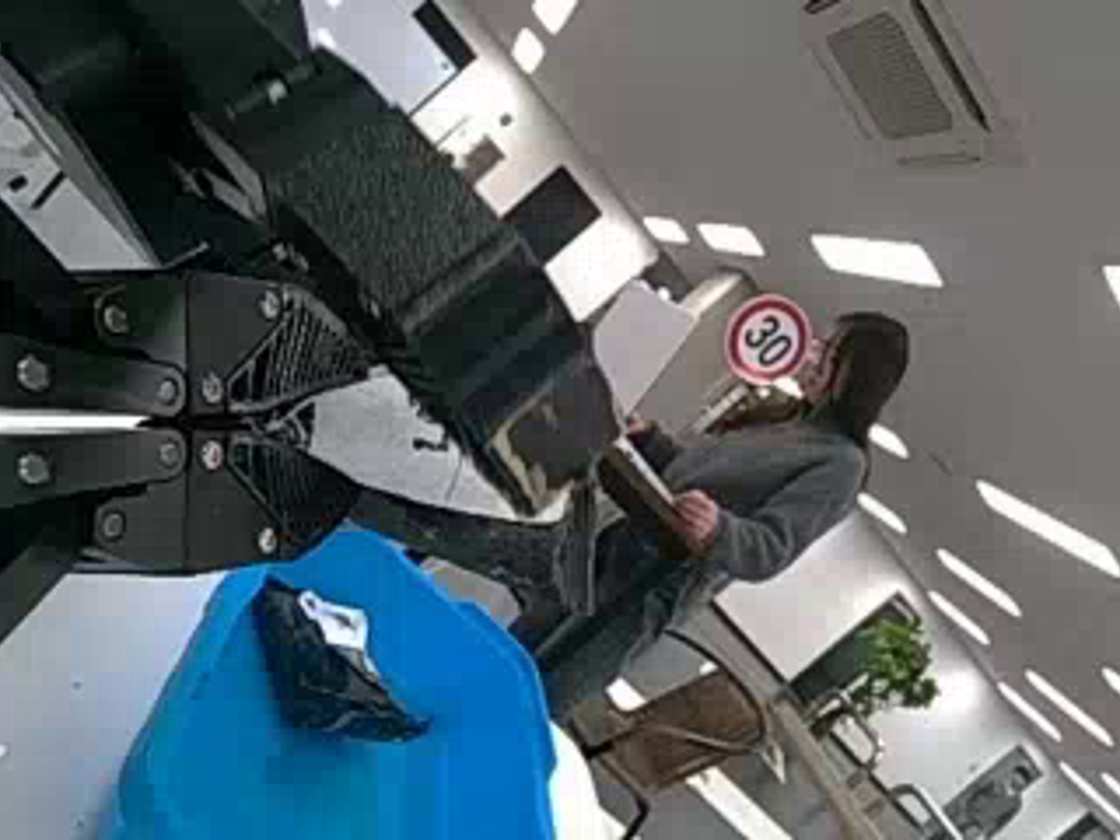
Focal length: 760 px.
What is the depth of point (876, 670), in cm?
727.6
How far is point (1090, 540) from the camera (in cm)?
471.4
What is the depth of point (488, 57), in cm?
709.3
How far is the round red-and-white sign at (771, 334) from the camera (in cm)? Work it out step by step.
True span ≈ 45.7 cm
Edge pixels: (735, 371), (797, 310)
Apparent span = √((797 − 735)² + (371 − 310)²) = 87 px
Depth = focal length × true span ÷ apparent span = 760 × 45.7 ÷ 87 = 399.2 cm
